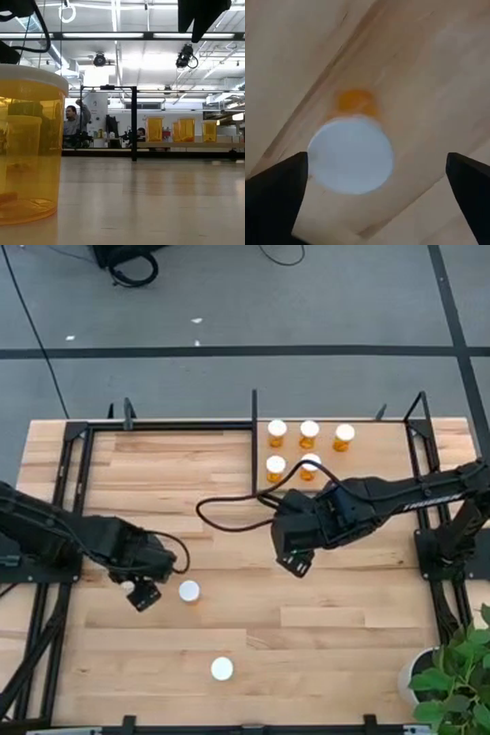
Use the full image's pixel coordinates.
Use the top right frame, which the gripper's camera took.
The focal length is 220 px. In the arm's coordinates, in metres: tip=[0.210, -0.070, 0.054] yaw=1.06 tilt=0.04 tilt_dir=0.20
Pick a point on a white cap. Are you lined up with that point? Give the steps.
White cap: pixel (350, 153)
Going straight down, the gripper lands at: (380, 158)
Gap right in the image ≈ -0.016 m
Gap up in the image ≈ 0.002 m
Image right, in the arm's axes = (cos(yaw), sin(yaw)) = (cos(1.06), sin(1.06)) = (0.489, 0.872)
Image up, in the arm's axes = (-sin(yaw), cos(yaw)) = (-0.872, 0.489)
Move = gap right * image right + gap up * image up = -0.016 * (0.489, 0.872) + 0.002 * (-0.872, 0.489) = (-0.010, -0.013) m
New position = tip + move = (0.210, -0.070) + (-0.010, -0.013) = (0.200, -0.083) m
Distance to move = sqrt((-0.010)^2 + (-0.013)^2) = 0.016 m
Lined up (within 0.02 m)? 0.016 < 0.02, so yes
